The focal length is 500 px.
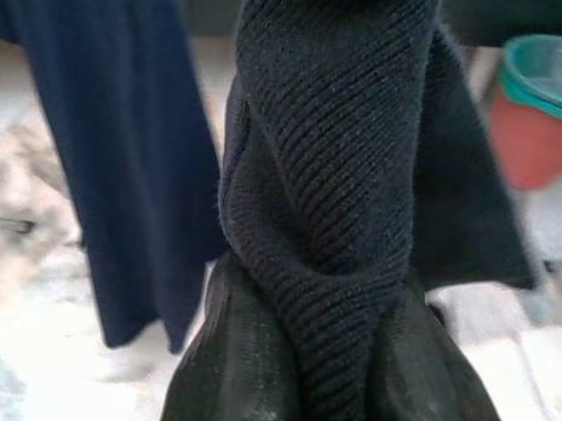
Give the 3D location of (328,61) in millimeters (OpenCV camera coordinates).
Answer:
(6, -20, 66)

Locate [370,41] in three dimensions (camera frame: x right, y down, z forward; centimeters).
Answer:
(1.2, -2.2, 6.6)

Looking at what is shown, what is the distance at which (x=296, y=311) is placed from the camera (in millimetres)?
63

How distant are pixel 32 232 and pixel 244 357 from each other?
1044 mm

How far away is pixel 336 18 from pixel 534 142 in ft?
3.689

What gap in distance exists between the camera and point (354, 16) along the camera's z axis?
0.066 m

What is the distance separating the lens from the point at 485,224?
0.347ft

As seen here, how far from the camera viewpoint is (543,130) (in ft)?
3.332

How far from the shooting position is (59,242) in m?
0.964

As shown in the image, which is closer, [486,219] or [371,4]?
[371,4]

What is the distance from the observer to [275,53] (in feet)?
0.221

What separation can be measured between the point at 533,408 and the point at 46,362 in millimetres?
821

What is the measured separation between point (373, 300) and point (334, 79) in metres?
0.030

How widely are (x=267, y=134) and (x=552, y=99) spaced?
1050 mm

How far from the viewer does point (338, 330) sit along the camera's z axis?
6.1 cm

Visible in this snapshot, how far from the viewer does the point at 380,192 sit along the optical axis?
6.6cm

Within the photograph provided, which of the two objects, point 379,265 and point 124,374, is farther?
point 124,374

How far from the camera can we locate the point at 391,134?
0.219 feet

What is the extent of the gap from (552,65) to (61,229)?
1049mm

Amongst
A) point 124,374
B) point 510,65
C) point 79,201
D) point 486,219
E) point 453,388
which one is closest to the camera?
point 453,388

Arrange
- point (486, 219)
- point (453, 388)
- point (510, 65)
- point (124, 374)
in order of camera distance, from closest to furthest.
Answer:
point (453, 388) → point (486, 219) → point (124, 374) → point (510, 65)

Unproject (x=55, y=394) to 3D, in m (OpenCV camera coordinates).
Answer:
(-0.362, 0.296, 0.761)
